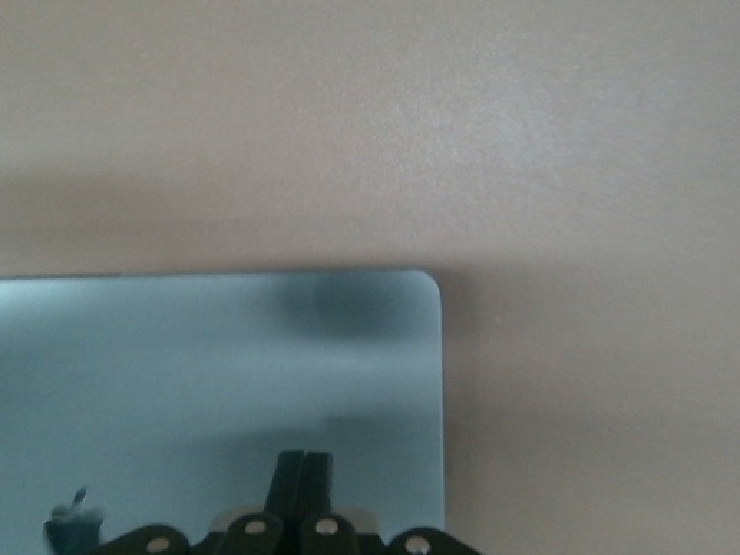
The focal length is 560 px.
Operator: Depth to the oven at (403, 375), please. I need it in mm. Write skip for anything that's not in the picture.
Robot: skip
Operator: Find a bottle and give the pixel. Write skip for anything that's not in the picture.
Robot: skip
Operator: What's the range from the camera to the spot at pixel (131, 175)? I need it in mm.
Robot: 214 millimeters
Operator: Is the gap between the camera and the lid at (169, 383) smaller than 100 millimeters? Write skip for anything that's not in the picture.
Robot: no
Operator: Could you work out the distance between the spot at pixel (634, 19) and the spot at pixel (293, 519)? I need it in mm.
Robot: 193 millimeters
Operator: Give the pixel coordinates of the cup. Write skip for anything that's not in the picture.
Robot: skip
